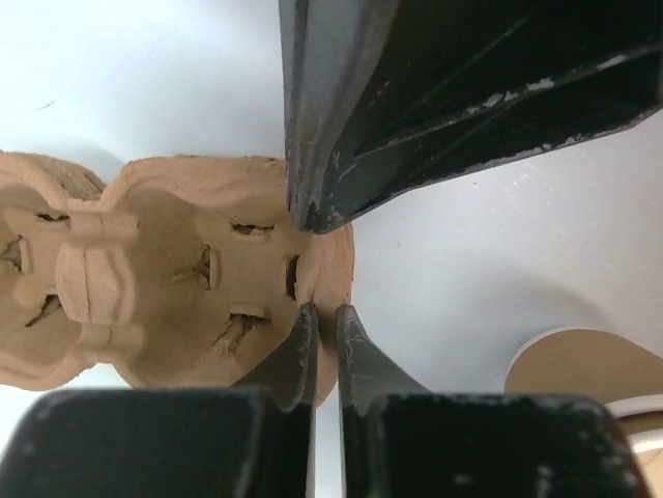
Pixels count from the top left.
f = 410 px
- Estimate the distance between the camera and the top tray @ (177, 270). A rough figure will do. Don't use digits.
- eighteen centimetres
- Estimate, in the real 3D scene, the distance from the top tray @ (177, 270) to the spot at pixel (645, 171). A rough figure will do. Don't use digits.
- twenty-one centimetres
- Estimate how far from the lens the spot at pixel (289, 36) is. A rough figure will do. Don't use digits.
- six centimetres
- What is the distance between the camera and the spot at pixel (617, 304)? A rough figure will do. Don't use digits.
- eighteen centimetres
- How far does the spot at pixel (153, 353) lie from the point of view of this shot? A rough figure will do. Don't use digits.
- seventeen centimetres
- the spot at pixel (281, 252) or the spot at pixel (322, 280) nearer to camera
- the spot at pixel (322, 280)
- What's the depth to the spot at pixel (645, 171)? A rough figure will do. Don't use digits.
- seventeen centimetres
- How far does the camera sit from the spot at pixel (228, 254)? A rough figure will do. Don't use digits.
- nineteen centimetres
